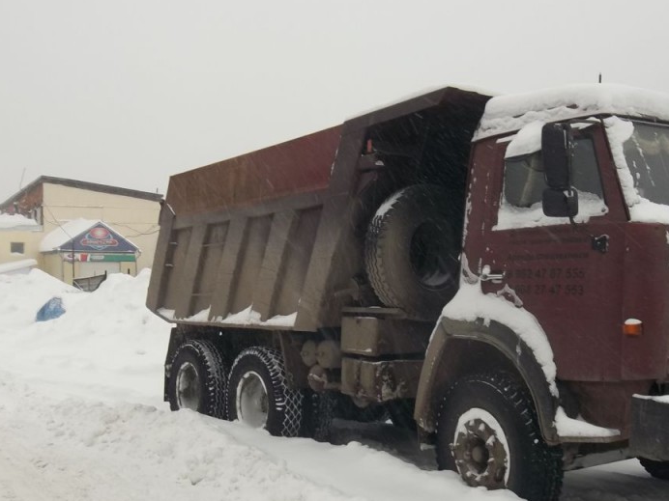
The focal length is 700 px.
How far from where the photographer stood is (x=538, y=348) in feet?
14.0

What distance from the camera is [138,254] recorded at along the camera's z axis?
45.5 meters

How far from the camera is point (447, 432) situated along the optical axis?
16.2 ft

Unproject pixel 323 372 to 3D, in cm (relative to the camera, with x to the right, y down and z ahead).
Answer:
(-10, 116, 658)

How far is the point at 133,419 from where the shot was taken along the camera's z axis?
7278 mm

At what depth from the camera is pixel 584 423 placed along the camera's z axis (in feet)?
13.2

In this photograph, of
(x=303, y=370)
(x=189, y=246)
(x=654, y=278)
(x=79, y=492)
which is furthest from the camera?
(x=189, y=246)

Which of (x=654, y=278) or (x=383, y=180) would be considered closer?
(x=654, y=278)

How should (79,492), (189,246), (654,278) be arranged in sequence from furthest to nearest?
(189,246)
(79,492)
(654,278)

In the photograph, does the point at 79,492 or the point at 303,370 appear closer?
the point at 79,492

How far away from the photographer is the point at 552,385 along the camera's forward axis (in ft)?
13.6

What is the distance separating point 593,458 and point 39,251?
46543mm

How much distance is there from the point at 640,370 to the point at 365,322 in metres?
2.57

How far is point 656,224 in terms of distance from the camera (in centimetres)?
387

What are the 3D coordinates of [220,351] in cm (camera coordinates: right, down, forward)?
(-140, 126, 860)

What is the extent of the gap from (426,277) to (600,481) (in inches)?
91.3

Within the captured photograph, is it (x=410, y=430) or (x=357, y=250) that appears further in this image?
(x=410, y=430)

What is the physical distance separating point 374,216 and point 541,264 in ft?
5.95

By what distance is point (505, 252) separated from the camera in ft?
15.6

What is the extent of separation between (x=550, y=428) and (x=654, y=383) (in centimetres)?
65

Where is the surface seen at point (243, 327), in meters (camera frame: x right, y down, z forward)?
(-0.98, 0.84, 7.53)

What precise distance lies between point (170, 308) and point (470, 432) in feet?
18.5

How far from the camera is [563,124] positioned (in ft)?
14.3
